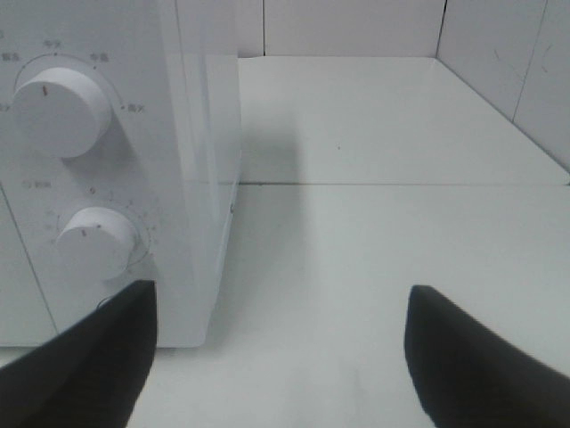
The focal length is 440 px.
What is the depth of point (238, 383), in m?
0.286
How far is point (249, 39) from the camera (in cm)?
94.6
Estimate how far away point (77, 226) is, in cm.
22.1
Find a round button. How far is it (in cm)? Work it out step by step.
Location: (62, 111)
Opposite edges: (30, 142), (91, 80)
Size in the image = √((91 - 30)² + (142 - 80)²) = 87 px
Actual size ≈ 3.8 cm
Depth = focal length × actual size / size in the image = 440 × 3.8 / 87 = 19.2 cm
